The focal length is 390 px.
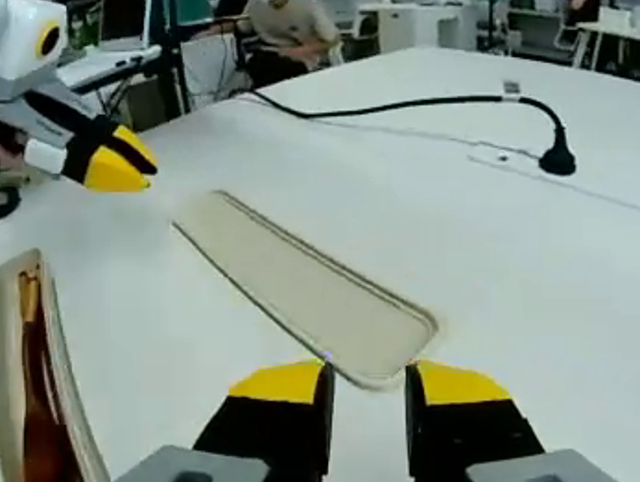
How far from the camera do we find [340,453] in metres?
0.146

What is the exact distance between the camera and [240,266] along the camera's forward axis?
10.08 inches

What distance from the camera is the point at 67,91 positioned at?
0.255 metres

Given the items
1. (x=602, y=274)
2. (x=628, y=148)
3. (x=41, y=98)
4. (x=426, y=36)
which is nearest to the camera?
(x=602, y=274)

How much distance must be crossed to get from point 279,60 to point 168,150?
5.757ft

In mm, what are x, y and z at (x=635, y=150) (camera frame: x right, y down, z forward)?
(353, -91, 324)

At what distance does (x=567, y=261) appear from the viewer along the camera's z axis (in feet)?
0.699

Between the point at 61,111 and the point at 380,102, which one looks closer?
the point at 61,111

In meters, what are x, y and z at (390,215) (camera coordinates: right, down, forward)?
(0.052, -0.019, 0.286)

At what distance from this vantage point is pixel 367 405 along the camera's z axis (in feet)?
0.535

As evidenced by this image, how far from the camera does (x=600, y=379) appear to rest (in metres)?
0.143

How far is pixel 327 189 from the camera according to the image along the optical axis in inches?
13.03

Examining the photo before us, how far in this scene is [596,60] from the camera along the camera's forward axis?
2292 mm

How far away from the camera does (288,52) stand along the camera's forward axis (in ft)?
6.489

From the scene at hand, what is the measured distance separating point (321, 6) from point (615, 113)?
76.95 inches

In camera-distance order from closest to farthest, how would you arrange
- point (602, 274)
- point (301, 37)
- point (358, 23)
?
1. point (602, 274)
2. point (301, 37)
3. point (358, 23)

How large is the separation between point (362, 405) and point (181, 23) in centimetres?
175.5

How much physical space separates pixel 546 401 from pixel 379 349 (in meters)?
0.086

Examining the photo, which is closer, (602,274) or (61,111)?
(602,274)

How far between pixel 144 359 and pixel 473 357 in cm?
17.3

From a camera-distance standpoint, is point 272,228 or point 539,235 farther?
point 272,228

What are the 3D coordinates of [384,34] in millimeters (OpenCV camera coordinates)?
(515, -1740, 2927)

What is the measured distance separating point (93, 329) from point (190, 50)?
1.731 m
